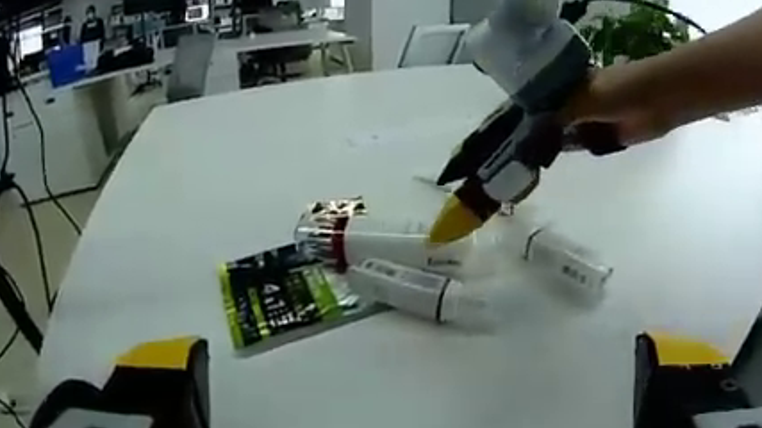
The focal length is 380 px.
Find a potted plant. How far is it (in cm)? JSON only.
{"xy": [632, 29], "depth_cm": 91.8}
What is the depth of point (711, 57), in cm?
18.5
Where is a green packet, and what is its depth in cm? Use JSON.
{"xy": [282, 296], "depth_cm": 29.9}
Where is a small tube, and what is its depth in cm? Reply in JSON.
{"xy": [413, 291], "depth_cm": 28.2}
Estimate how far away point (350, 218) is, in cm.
34.9
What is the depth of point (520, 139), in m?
0.25
